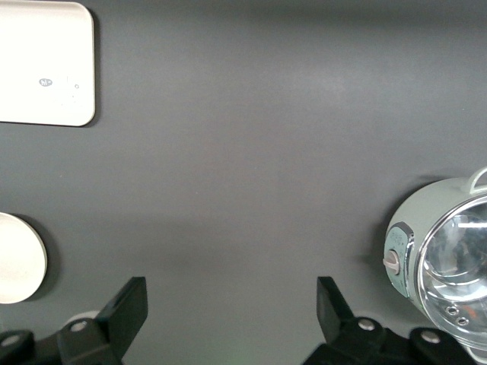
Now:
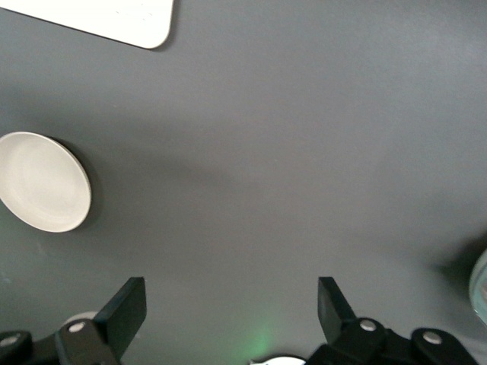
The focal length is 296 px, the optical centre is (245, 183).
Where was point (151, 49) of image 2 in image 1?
[82, 125]
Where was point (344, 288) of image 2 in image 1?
[288, 298]
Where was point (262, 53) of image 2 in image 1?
[165, 112]
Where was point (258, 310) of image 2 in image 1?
[218, 342]
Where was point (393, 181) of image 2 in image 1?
[293, 188]
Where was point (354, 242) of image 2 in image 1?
[282, 250]
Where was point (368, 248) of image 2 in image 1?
[295, 253]
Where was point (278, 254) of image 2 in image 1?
[221, 277]
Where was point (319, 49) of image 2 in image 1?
[205, 101]
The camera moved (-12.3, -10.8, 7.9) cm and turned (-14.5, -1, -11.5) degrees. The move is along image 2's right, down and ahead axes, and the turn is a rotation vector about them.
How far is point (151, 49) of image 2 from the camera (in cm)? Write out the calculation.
In image 1: (82, 125)
Lens distortion: small
With the camera's turn undone = (82, 125) rotated by (14.5, 1, 11.5) degrees = (96, 7)
Disparity in x = 96 − 151 = -55 px
Pixels from centre = 96 − 245 = -149 px
Depth = (focal length × move right − pixels from centre × move ahead) ÷ disparity = (296 × (-12.3) − (-149) × 7.9) ÷ (-55) = (-3640.8 − (-1177.1)) ÷ (-55) = -2463.7 ÷ (-55) = 44.8 cm
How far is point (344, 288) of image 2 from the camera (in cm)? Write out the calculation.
In image 1: (288, 298)
Lens distortion: small
With the camera's turn undone = (288, 298) rotated by (14.5, 1, 11.5) degrees = (275, 225)
Disparity in x = 275 − 344 = -69 px
Pixels from centre = 275 − 245 = 30 px
Depth = (focal length × move right − pixels from centre × move ahead) ÷ disparity = (296 × (-12.3) − 30 × 7.9) ÷ (-69) = (-3640.8 − 237) ÷ (-69) = -3877.8 ÷ (-69) = 56.2 cm
